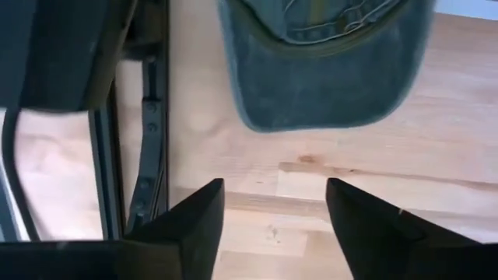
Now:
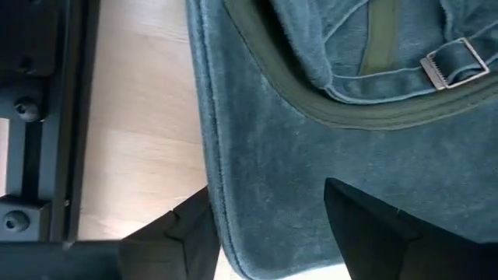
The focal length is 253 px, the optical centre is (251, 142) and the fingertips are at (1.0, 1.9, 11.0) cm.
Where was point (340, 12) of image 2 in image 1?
out of view
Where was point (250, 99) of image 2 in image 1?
[245, 46]
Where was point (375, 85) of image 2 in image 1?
[311, 34]
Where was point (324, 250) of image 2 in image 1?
[289, 121]
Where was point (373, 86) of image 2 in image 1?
[310, 34]
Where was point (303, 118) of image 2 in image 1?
[274, 51]
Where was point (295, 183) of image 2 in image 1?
[270, 85]
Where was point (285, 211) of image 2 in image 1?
[268, 97]
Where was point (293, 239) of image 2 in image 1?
[271, 114]
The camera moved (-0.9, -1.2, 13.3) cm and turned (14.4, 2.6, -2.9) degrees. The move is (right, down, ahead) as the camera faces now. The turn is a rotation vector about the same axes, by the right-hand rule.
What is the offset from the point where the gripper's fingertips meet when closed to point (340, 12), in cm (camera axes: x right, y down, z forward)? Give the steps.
Same point in image 1: out of view, so can't triangulate
Depth ≈ 10.7 cm
Right of the camera = (x - centre x) * depth / focal length = (340 - 251) * 10.7 / 253 = 3.8 cm
Down from the camera = (y - centre y) * depth / focal length = (12 - 142) * 10.7 / 253 = -5.5 cm
From the fingertips = (right, down, depth) - fingertips = (3.8, -5.5, 10.7) - (1.0, 1.9, 11.0) = (2.8, -7.4, -0.3) cm
Between the fingers? no
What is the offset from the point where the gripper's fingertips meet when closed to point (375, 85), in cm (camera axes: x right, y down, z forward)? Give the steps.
Same point in image 1: (311, 34)
Lens distortion: small
With the camera's turn undone = (311, 34) rotated by (-14.4, -2.6, 2.9) degrees = (299, 106)
Parallax in x = 299 - 375 = -76 px
Pixels from centre = 299 - 251 = 48 px
Depth = (focal length * move right - pixels from centre * move ahead) / parallax = (253 * (-0.9) - 48 * 13.3) / (-76) = (-227.7 - 638.4) / (-76) = -866.1 / (-76) = 11.4 cm
Right of the camera = (x - centre x) * depth / focal length = (375 - 251) * 11.4 / 253 = 5.6 cm
Down from the camera = (y - centre y) * depth / focal length = (85 - 142) * 11.4 / 253 = -2.6 cm
From the fingertips = (right, down, depth) - fingertips = (5.6, -2.6, 11.4) - (1.0, 1.9, 11.0) = (4.6, -4.5, 0.4) cm
Between the fingers? no
